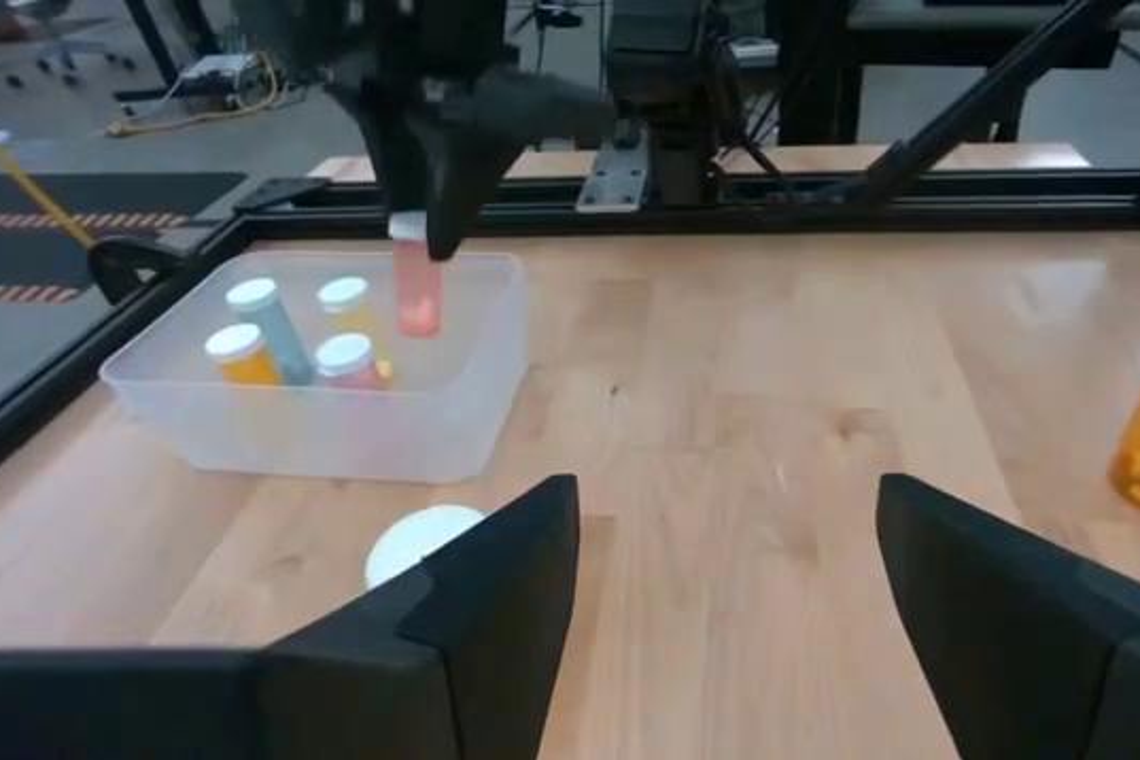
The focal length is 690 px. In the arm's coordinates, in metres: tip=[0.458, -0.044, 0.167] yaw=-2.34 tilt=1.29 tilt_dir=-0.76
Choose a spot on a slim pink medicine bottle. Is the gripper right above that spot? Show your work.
Slim pink medicine bottle: pixel (421, 287)
Where the gripper would land: below the image
Offset right in the image ~ -0.139 m
Offset up in the image ~ 0.230 m
Image right, in the arm's axes = (cos(yaw), sin(yaw)) = (cos(-2.34), sin(-2.34)) = (-0.696, -0.718)
Image up, in the arm's axes = (-sin(yaw), cos(yaw)) = (0.718, -0.696)
Move = offset right * image right + offset up * image up = -0.139 * (-0.696, -0.718) + 0.230 * (0.718, -0.696) = (0.262, -0.060) m
Goal = tip + move = (0.458, -0.044) + (0.262, -0.060) = (0.720, -0.104) m
Distance to move = sqrt(0.262**2 + (-0.060)**2) = 0.269 m
Lined up (within 0.02 m)? 0.269 >= 0.02, so no
